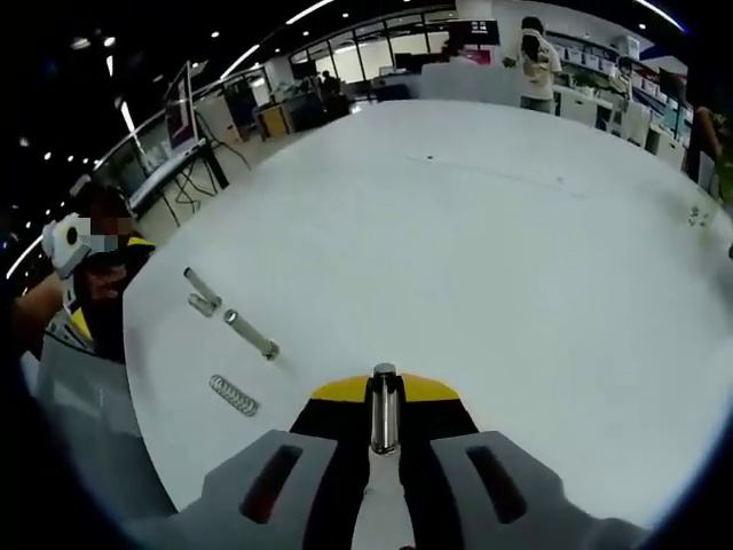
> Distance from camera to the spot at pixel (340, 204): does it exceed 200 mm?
yes
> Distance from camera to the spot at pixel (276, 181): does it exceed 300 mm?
yes
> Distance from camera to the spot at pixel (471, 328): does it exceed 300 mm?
no
